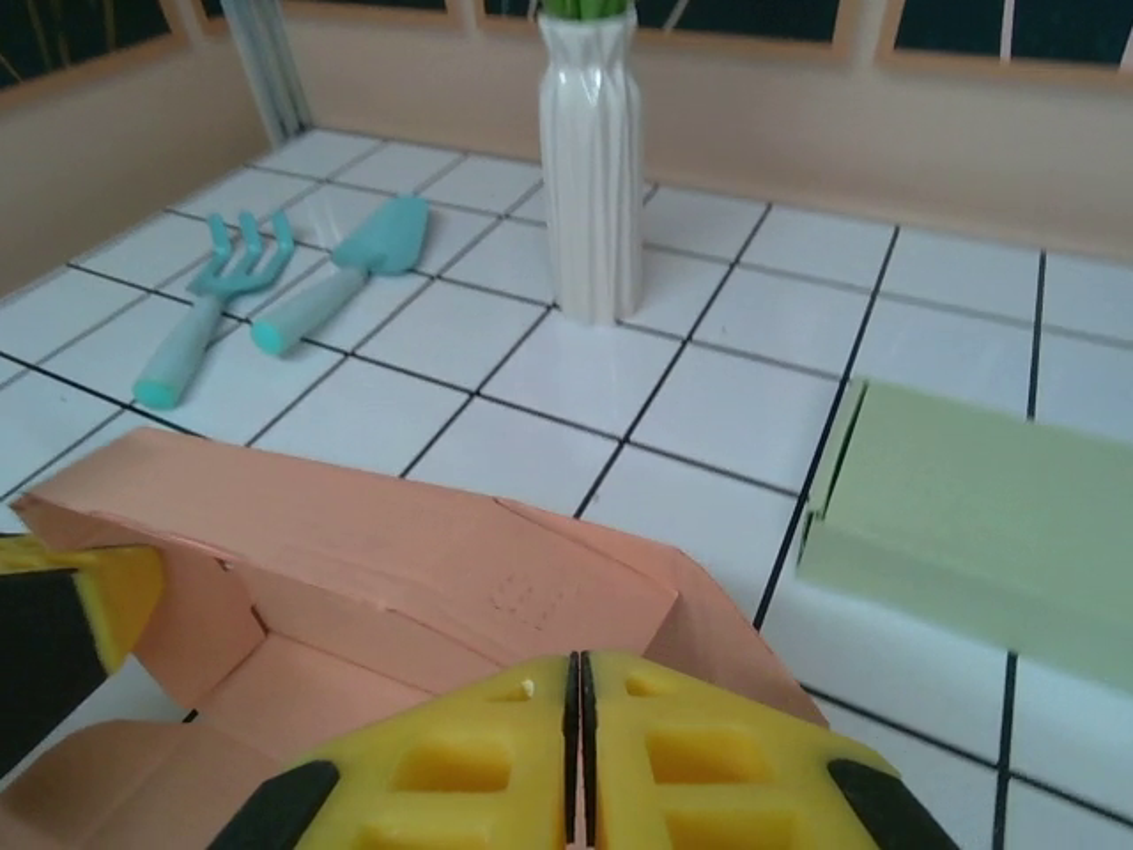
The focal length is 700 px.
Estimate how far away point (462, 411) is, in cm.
41.8
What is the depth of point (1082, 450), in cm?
31.3
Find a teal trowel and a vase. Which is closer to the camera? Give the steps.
Teal trowel: pixel (383, 247), depth ≈ 53.8 cm
Vase: pixel (588, 92), depth ≈ 36.5 cm
Depths: 36.5 < 53.8
Closer: vase
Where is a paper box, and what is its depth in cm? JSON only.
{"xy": [978, 521], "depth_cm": 29.0}
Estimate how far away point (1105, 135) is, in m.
0.473
